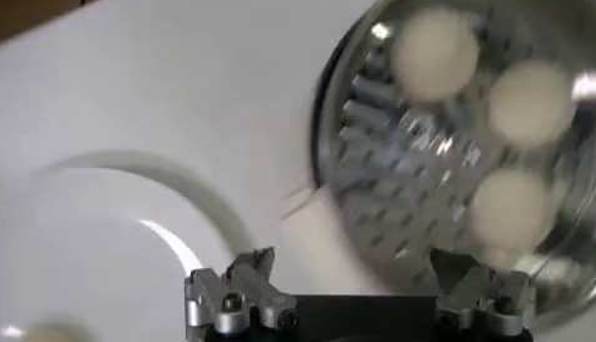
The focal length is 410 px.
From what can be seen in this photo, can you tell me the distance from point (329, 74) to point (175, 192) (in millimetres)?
241

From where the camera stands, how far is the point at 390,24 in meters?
0.319

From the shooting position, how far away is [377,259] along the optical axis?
360mm

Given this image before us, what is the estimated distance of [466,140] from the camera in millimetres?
363

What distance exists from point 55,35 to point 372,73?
0.344 meters

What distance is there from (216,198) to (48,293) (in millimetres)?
203

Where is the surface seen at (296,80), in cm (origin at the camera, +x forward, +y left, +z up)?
(48.7, 0.0, 10.7)

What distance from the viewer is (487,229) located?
366mm

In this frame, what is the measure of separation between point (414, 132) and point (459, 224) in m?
0.096

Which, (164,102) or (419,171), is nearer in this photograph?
(419,171)

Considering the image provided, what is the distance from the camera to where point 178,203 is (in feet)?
1.566

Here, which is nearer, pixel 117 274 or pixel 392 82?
pixel 392 82

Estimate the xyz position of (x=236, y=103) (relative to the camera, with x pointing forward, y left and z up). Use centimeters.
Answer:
(48.2, 7.0, 7.9)

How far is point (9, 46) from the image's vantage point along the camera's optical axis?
0.452m

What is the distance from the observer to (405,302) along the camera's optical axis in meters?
0.160

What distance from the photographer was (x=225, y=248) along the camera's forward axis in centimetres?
49.3

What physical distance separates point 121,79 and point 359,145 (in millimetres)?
283

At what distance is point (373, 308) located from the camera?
15.7cm

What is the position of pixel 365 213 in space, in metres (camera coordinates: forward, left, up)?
(0.357, -0.060, -0.037)

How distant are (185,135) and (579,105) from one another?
0.411m

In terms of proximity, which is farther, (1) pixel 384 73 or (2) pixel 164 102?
(2) pixel 164 102
